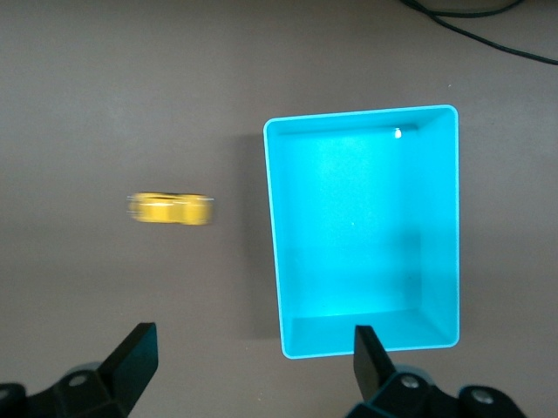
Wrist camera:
**How far forward along the gripper's axis does the car at column 172, row 210 sit relative to the gripper's fingertips?
1) 31 inches
2) 21 inches
3) 14 inches**
3)

**how far sideways is the car at column 172, row 210 from the tool tip
1) left 6 inches
2) right 6 inches**
1)

